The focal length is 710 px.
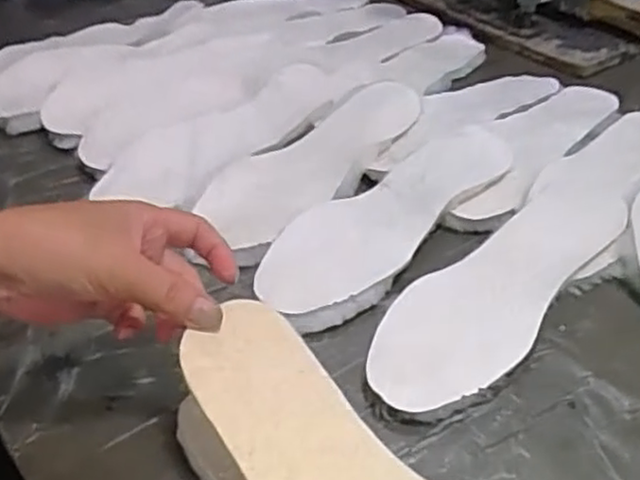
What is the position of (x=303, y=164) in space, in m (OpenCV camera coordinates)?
(-0.013, -0.064, 0.621)

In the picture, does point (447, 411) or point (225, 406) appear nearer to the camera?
point (225, 406)

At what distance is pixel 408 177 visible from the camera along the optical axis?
1.935 feet

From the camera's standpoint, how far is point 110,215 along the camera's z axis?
1.249 ft

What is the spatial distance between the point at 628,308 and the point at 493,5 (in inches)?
21.67

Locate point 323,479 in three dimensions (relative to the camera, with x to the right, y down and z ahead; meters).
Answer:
(0.002, 0.115, 0.332)

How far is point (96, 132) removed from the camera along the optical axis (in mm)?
683

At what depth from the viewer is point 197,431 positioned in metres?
0.388

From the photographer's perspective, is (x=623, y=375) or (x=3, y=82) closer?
(x=623, y=375)

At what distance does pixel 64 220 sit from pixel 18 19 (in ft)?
2.425

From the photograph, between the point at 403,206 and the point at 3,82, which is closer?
the point at 403,206

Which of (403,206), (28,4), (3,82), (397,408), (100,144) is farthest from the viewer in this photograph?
(28,4)

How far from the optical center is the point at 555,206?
1.787ft

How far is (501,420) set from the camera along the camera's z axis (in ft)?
1.365

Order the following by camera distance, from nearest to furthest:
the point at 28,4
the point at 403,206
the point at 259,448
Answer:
the point at 259,448 < the point at 403,206 < the point at 28,4

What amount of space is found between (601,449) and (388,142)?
340 mm

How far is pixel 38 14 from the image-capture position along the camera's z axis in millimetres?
989

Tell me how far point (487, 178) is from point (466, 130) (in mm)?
62

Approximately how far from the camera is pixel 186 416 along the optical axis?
396mm

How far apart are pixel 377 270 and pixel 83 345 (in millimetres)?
204

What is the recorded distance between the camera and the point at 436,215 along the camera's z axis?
541mm

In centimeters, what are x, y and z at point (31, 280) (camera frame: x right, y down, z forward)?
(-14.0, 2.0, 35.1)

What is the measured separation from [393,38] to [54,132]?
1.268 feet
